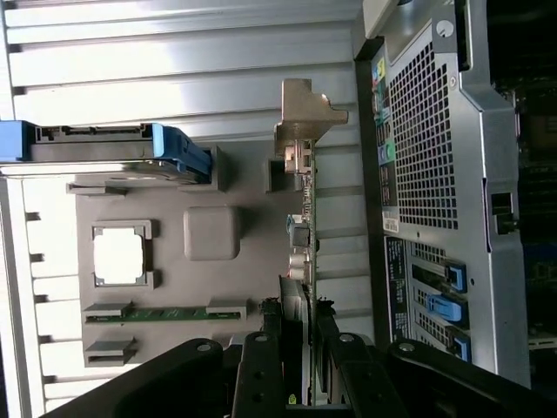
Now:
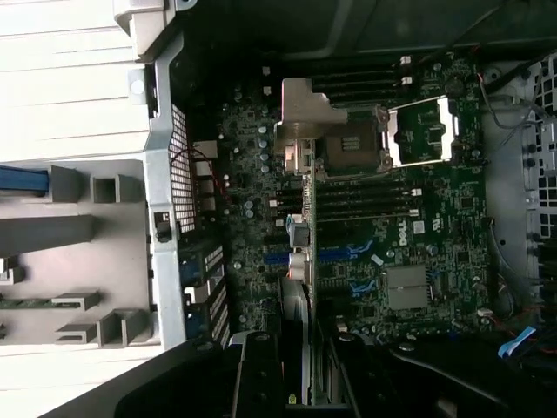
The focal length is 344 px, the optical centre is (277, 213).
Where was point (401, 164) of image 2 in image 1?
out of view
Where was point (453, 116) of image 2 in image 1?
out of view
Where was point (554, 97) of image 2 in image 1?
out of view
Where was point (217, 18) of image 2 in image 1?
out of view
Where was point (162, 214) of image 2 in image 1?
[501, 197]
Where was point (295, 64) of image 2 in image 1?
[494, 30]
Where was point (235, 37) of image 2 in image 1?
out of view
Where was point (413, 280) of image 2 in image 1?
out of view
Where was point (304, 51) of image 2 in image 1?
[511, 14]
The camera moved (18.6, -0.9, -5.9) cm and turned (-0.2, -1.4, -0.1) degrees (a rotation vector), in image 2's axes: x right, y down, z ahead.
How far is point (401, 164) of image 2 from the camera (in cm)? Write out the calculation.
In image 1: out of view, so can't triangulate
Estimated depth ≈ 35.1 cm
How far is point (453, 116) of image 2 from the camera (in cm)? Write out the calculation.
In image 1: out of view, so can't triangulate
Estimated depth ≈ 31.1 cm
